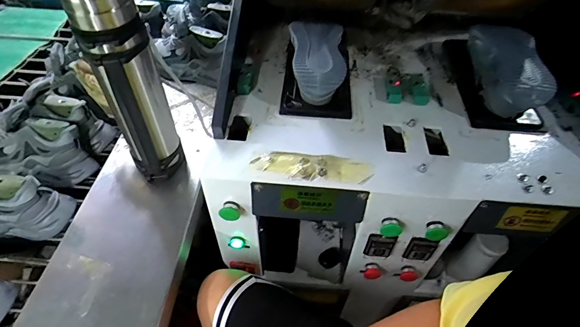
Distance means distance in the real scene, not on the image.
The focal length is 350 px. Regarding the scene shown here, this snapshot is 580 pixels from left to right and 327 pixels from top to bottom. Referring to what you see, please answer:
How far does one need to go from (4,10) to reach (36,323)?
1.38 meters

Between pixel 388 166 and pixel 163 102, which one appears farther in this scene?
pixel 163 102

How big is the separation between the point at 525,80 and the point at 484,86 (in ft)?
0.27

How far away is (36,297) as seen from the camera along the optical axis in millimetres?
588

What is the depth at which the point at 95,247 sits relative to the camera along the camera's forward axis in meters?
0.68

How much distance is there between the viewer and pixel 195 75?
3.297ft

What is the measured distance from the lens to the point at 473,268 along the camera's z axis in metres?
0.89

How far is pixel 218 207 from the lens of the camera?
2.183 feet

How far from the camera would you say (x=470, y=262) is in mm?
892

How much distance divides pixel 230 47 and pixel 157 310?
0.52 meters

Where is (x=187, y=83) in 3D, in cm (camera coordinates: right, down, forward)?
(-30.0, -23.3, 102.0)

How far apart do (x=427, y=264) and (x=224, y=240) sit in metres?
0.45

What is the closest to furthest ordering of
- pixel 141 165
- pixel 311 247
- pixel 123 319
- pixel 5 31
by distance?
pixel 123 319
pixel 141 165
pixel 311 247
pixel 5 31

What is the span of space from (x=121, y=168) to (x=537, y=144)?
0.88 metres

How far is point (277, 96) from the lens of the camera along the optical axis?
75.0cm

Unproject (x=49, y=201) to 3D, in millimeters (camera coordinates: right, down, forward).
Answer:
(-484, 76, 698)

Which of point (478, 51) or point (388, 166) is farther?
point (478, 51)

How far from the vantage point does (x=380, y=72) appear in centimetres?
81.7

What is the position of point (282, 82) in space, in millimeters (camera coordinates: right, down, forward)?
(-17, -183, 785)

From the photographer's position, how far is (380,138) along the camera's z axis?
2.242ft

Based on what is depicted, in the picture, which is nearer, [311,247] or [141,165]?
[141,165]

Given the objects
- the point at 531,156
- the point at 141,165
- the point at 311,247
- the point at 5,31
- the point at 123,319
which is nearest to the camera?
the point at 123,319

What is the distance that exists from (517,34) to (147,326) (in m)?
0.94
